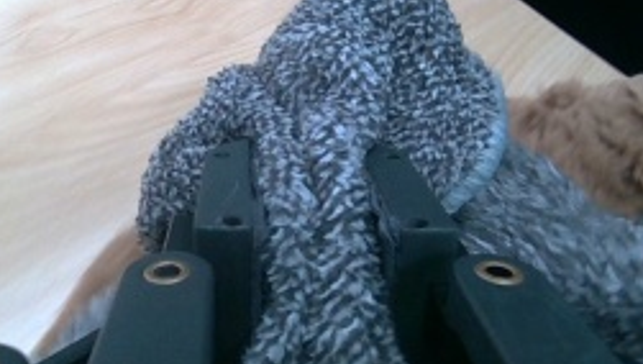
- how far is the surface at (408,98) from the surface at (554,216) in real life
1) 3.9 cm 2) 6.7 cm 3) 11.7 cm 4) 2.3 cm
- 1) 3.9 cm
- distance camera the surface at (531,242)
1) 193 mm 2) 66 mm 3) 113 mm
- 3) 113 mm
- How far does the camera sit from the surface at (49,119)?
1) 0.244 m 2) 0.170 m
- 1) 0.244 m
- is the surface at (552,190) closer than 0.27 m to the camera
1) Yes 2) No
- 1) Yes
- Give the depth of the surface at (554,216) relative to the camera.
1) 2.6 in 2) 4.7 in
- 2) 4.7 in
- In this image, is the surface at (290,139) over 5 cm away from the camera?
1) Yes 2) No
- 1) Yes
